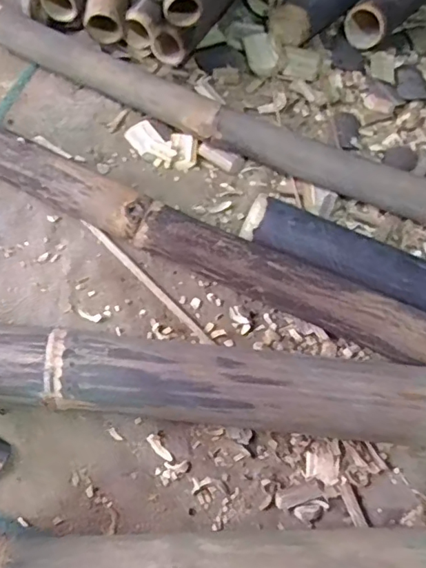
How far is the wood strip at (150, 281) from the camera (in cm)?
57.4
